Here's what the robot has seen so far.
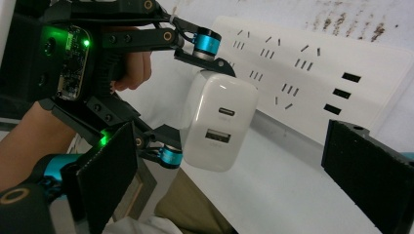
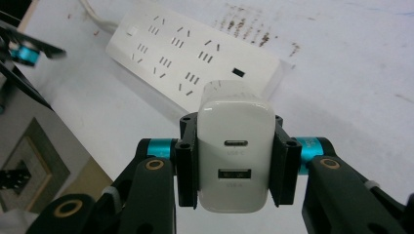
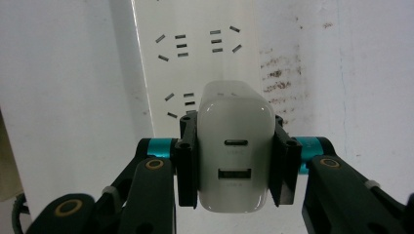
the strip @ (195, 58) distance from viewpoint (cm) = 15
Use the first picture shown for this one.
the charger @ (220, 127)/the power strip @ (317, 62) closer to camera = charger
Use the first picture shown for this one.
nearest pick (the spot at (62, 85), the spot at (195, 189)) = spot at (62, 85)
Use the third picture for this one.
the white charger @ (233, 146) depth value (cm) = 8
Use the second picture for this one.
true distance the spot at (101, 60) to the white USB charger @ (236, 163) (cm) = 31
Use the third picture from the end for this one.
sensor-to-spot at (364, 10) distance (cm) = 19
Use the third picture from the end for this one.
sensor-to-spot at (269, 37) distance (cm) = 22
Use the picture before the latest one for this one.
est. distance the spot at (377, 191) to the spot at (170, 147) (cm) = 7
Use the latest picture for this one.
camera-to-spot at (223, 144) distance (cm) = 8
